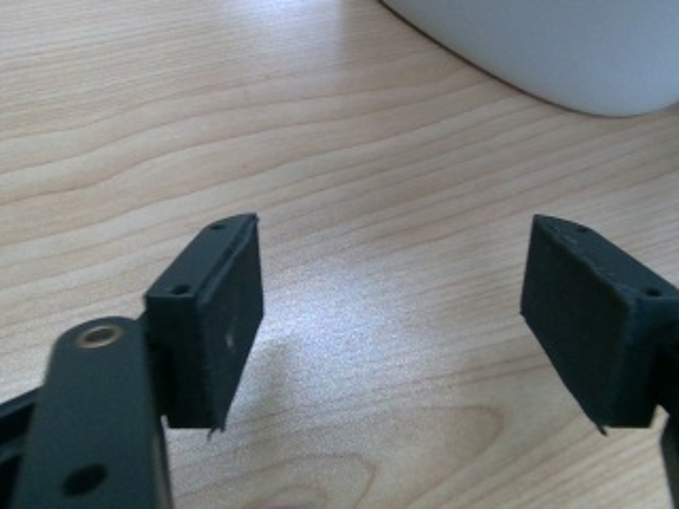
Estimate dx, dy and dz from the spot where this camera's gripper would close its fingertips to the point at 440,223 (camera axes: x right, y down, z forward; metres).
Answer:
(0.023, -0.006, 0.044)

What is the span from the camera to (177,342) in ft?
0.243

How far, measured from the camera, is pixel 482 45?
0.176 meters

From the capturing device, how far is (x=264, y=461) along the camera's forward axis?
117mm

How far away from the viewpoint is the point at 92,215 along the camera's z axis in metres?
0.152

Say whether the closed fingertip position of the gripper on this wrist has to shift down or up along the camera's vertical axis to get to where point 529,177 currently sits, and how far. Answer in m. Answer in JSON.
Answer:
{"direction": "up", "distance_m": 0.023}

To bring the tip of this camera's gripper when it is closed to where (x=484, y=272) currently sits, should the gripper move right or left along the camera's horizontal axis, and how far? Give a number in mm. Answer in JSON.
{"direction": "right", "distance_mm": 35}

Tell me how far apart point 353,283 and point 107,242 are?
7.8 cm

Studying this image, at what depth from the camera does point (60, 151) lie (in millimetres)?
164

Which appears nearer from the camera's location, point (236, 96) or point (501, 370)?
point (501, 370)

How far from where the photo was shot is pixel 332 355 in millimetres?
130

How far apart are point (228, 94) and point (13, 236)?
3.40 inches

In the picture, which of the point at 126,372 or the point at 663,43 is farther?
the point at 663,43

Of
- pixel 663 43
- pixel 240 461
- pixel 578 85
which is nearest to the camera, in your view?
pixel 240 461

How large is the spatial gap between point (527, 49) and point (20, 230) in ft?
0.601

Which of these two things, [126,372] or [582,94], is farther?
[582,94]

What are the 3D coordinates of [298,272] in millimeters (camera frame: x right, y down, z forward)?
(-13, 6, 143)

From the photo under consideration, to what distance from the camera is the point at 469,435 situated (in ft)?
0.393

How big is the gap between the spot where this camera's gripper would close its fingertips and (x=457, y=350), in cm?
4.6

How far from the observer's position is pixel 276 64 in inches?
7.34

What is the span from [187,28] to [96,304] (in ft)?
0.408

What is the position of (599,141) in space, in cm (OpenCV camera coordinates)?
(9.9, -4.3, 17.0)

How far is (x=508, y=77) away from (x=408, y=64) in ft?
0.132

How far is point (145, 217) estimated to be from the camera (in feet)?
0.498

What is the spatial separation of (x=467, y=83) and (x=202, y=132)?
0.105 m

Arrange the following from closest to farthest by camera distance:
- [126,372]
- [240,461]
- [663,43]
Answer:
[126,372] < [240,461] < [663,43]

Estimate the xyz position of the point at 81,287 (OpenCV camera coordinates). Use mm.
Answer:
(-76, 10, 140)
